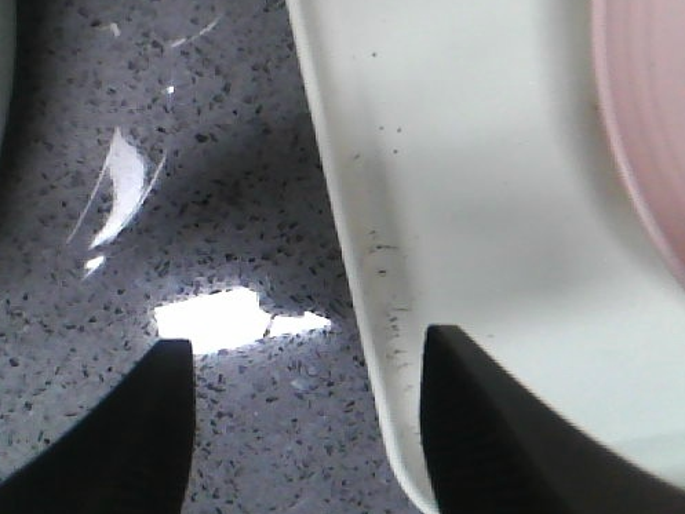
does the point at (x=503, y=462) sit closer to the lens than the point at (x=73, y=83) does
yes
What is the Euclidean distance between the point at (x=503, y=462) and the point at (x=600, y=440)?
roughly 12.1 cm
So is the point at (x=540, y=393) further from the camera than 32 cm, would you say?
no
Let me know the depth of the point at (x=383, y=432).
roughly 18.5 cm
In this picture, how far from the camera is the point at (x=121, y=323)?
roughly 19.7 cm
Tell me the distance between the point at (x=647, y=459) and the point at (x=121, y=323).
roughly 14.8 cm
